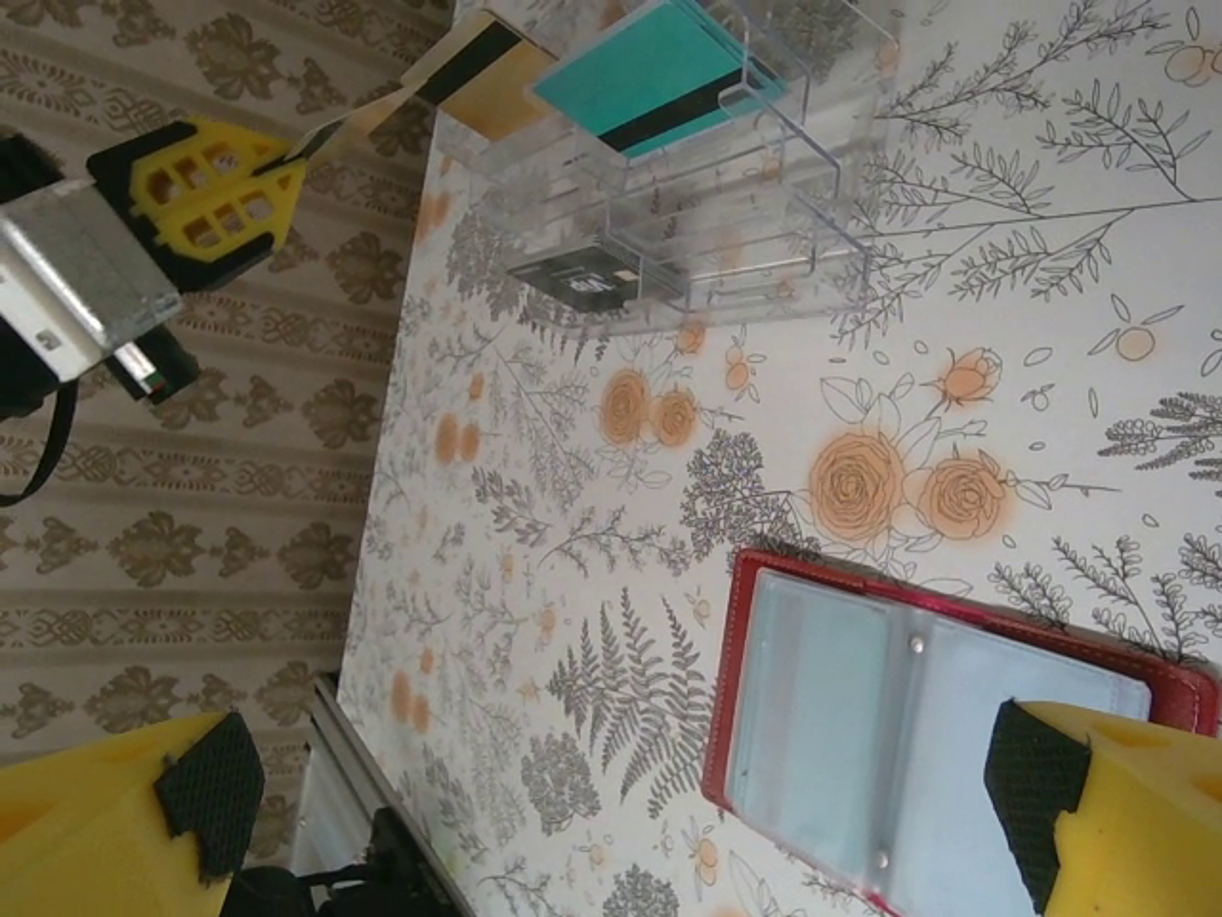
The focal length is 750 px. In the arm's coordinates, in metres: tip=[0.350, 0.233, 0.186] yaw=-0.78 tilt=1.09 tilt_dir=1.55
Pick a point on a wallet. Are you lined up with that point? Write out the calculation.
Wallet: pixel (863, 682)
Going straight down, the gripper lands at: (1127, 689)
Offset right in the image: about -0.078 m
Offset up in the image: about 0.001 m
Image right, in the arm's axes = (cos(yaw), sin(yaw)) = (cos(-0.78), sin(-0.78)) = (0.711, -0.703)
Image up, in the arm's axes = (-sin(yaw), cos(yaw)) = (0.703, 0.711)
Move = offset right * image right + offset up * image up = -0.078 * (0.711, -0.703) + 0.001 * (0.703, 0.711) = (-0.055, 0.056) m
Goal = tip + move = (0.350, 0.233) + (-0.055, 0.056) = (0.295, 0.289) m
Length of the move = sqrt((-0.055)^2 + 0.056^2) = 0.078 m
Lined up (within 0.02 m)? 0.078 >= 0.02, so no
